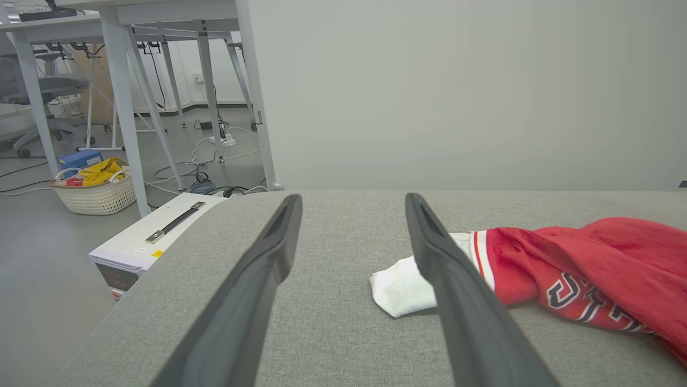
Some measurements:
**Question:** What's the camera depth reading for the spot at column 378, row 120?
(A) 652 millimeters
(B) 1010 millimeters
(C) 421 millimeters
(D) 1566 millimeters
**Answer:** A

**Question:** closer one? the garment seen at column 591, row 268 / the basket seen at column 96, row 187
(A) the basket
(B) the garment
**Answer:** B

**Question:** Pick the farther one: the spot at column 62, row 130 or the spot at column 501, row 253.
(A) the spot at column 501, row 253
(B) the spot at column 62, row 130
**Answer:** B

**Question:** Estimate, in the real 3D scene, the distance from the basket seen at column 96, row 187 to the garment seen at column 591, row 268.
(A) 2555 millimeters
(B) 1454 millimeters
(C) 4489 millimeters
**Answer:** B

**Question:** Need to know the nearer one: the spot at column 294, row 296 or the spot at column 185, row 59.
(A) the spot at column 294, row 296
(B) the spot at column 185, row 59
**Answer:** A

